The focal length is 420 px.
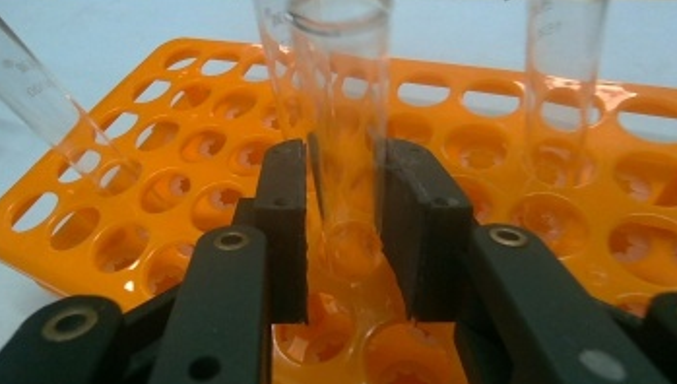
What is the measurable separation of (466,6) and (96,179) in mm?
236

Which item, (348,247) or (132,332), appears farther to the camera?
(348,247)

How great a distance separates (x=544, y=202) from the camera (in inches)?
4.54

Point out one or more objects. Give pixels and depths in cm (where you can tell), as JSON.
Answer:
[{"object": "glass tube", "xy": [344, 113]}, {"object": "orange rack", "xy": [144, 210], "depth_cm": 13.4}]

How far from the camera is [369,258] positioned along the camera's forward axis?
0.315 feet

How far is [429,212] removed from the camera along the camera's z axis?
7.6 cm

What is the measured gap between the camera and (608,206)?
11.1 centimetres

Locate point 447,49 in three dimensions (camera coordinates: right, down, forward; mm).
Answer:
(62, -82, 242)

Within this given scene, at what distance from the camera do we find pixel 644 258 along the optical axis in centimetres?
10.5

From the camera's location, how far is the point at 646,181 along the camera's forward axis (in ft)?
0.387

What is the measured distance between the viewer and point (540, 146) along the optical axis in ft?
0.416

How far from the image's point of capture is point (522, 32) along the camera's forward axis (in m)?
0.241

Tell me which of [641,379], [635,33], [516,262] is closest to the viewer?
[641,379]

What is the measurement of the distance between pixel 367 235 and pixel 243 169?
6.3 centimetres

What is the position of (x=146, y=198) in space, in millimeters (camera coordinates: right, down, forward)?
(-65, 2, 138)

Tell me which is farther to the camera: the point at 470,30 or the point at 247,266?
the point at 470,30

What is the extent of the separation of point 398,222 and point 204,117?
10.2 centimetres

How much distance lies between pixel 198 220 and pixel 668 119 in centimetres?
15.0
